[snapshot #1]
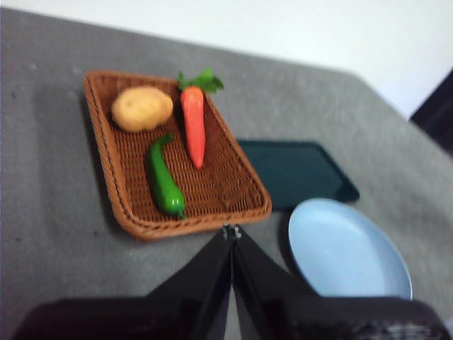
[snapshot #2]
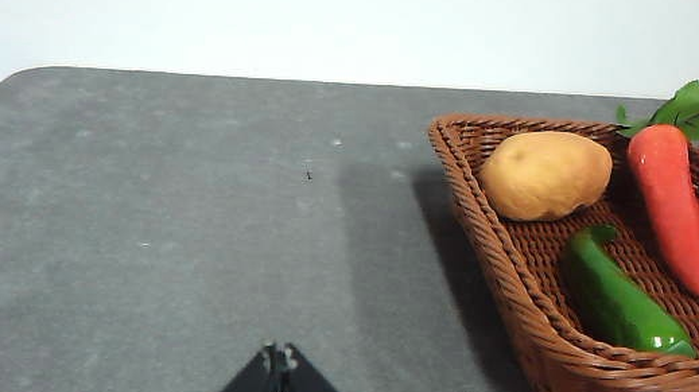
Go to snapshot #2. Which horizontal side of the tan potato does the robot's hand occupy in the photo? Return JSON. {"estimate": "left"}
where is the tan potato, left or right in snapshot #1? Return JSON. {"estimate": "left"}
